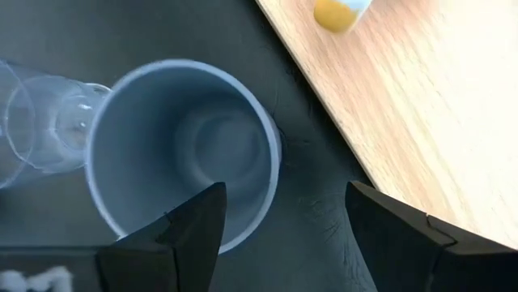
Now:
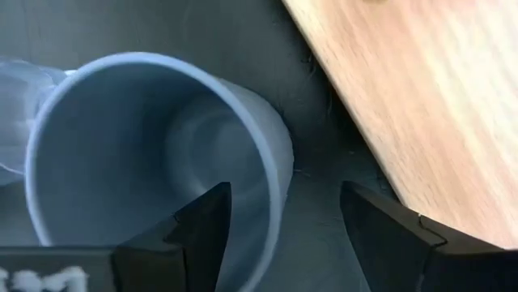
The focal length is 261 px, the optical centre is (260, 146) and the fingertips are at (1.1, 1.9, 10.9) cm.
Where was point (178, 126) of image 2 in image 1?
[186, 123]
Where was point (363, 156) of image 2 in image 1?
[339, 149]
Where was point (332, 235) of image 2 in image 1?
[315, 216]
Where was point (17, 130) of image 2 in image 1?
[43, 136]
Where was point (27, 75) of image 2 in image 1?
[56, 87]
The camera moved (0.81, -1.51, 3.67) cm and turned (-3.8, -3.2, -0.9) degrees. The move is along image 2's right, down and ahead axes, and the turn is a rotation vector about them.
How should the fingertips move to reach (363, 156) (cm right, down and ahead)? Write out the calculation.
Same point in image 1: (339, 149)
Lens distortion: small
Corrected for the turn = (339, 149) rotated by (3.8, 3.2, 0.9) degrees = (355, 133)
Shift in y = 133 - 156 = -23 px
Pixels from centre = 133 - 146 = -13 px
Depth = (focal length * move down - pixels from centre * move ahead) / shift = (261 * (-1.51) - (-13) * 3.67) / (-23) = (-394.11 - (-47.71)) / (-23) = -346.4 / (-23) = 15.1 cm
Right of the camera = (x - centre x) * depth / focal length = (363 - 260) * 15.1 / 261 = 6.0 cm
Down from the camera = (y - centre y) * depth / focal length = (156 - 146) * 15.1 / 261 = 0.6 cm
Offset = (right, down, depth) - fingertips = (6.0, 0.6, 15.1) - (1.1, 1.9, 10.9) = (4.9, -1.3, 4.2) cm
Between the fingers? no
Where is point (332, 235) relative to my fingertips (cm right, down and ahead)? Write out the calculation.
Same point in image 1: (315, 216)
Lens distortion: small
Corrected for the turn = (315, 216) rotated by (3.8, 3.2, 0.9) degrees = (328, 199)
Shift in y = 199 - 235 = -36 px
Pixels from centre = 199 - 146 = 53 px
Depth = (focal length * move down - pixels from centre * move ahead) / shift = (261 * (-1.51) - 53 * 3.67) / (-36) = (-394.11 - 194.51) / (-36) = -588.62 / (-36) = 16.4 cm
Right of the camera = (x - centre x) * depth / focal length = (332 - 260) * 16.4 / 261 = 4.5 cm
Down from the camera = (y - centre y) * depth / focal length = (235 - 146) * 16.4 / 261 = 5.6 cm
Offset = (right, down, depth) - fingertips = (4.5, 5.6, 16.4) - (1.1, 1.9, 10.9) = (3.4, 3.7, 5.5) cm
Between the fingers? no
